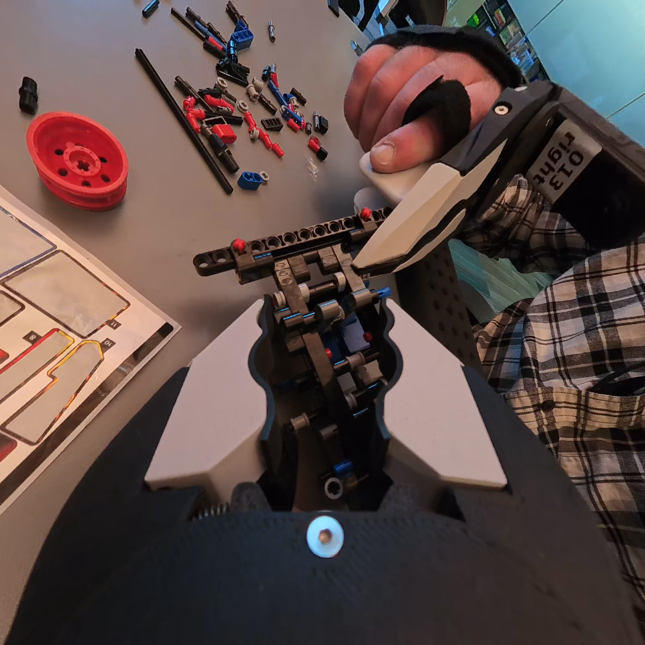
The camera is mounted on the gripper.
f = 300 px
| sensor-to-long black holed beam near (291, 239) distance (metres) | 0.14 |
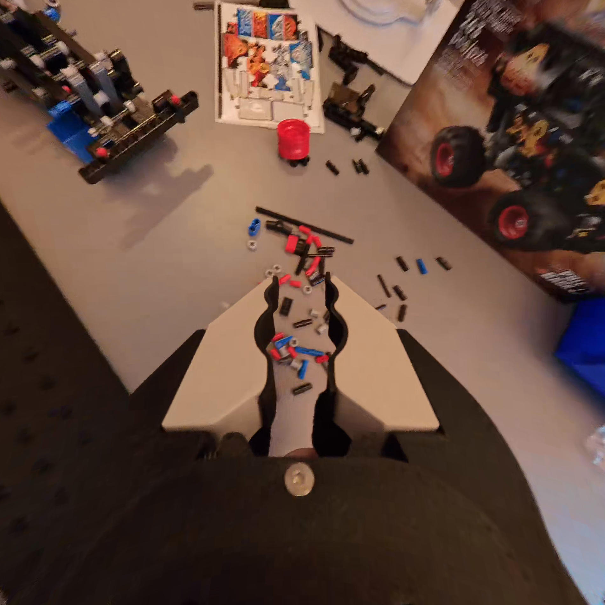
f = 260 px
| sensor-to-spot at pixel (35, 63) distance (metres) | 0.17 |
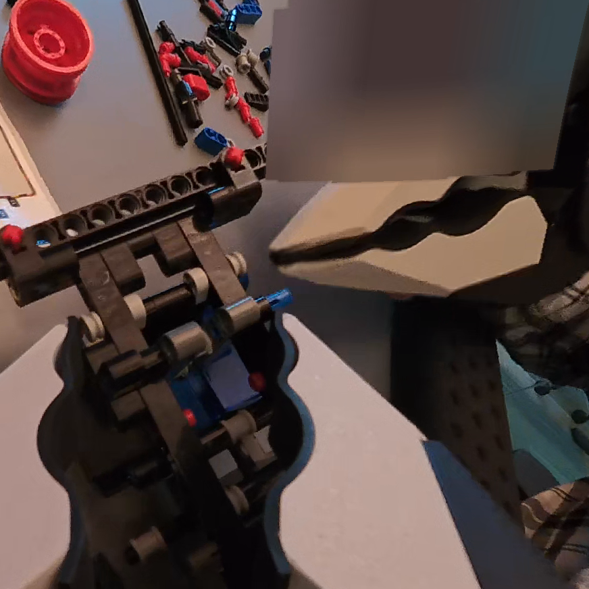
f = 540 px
| sensor-to-red wheel hub near (46, 57) distance (metres) | 0.20 |
